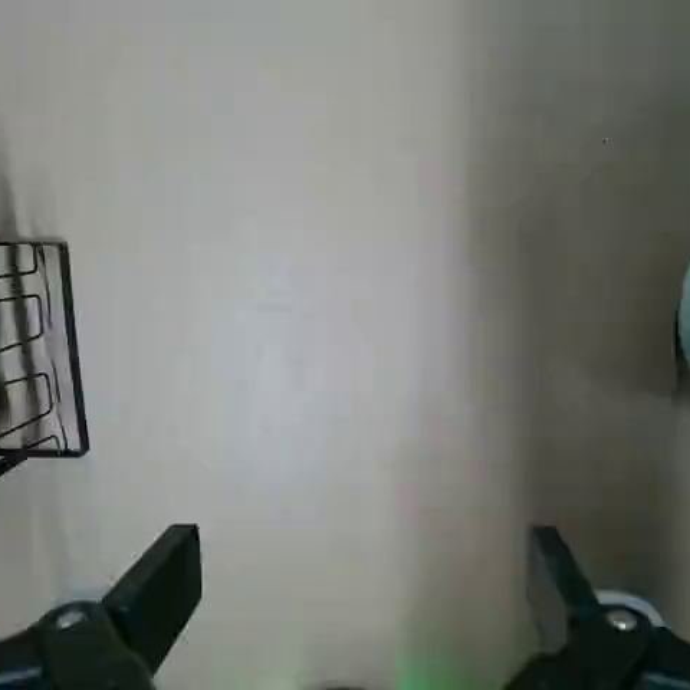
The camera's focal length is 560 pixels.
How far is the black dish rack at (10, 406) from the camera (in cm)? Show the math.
Actual size ≈ 23.7 cm
Edges: (12, 242), (12, 467)
Size in the image = 467 - 242 = 225 px
Depth = focal length × actual size / size in the image = 560 × 23.7 / 225 = 59.0 cm
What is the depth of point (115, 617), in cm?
10.3
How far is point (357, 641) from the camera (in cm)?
66.2
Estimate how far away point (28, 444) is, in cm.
60.3
